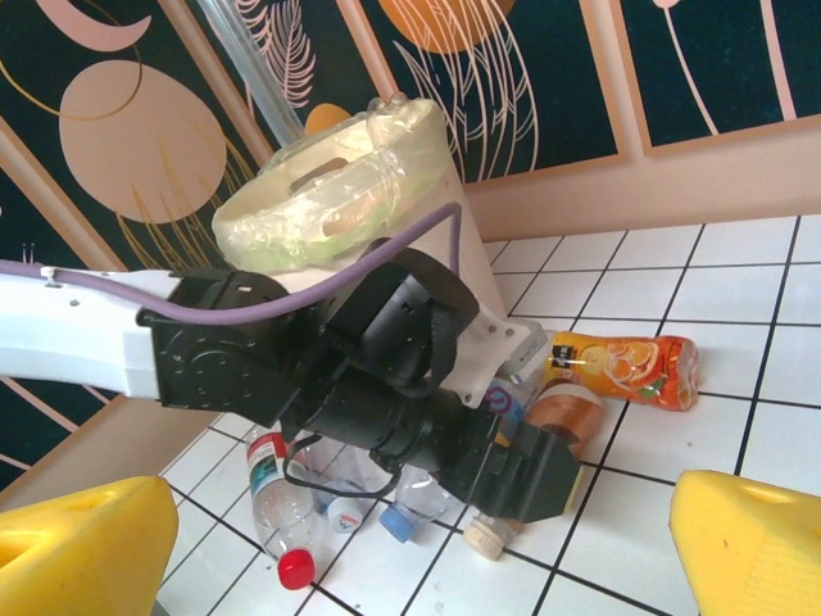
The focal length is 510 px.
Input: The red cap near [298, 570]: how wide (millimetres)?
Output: About 32 millimetres.
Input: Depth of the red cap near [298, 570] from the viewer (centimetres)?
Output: It's 44.3 centimetres away.
